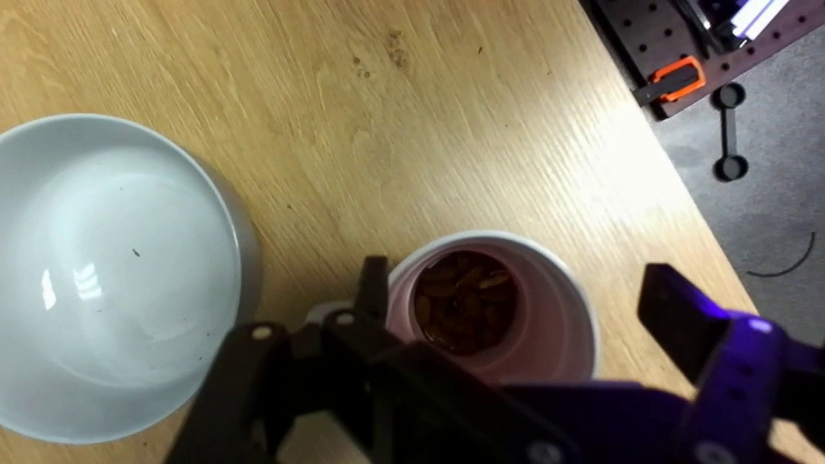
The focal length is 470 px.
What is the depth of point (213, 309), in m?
0.310
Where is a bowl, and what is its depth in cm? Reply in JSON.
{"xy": [130, 266], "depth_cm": 31.2}
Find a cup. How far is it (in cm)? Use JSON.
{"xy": [545, 352], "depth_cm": 24.0}
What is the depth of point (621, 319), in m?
0.300
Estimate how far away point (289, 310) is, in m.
0.309
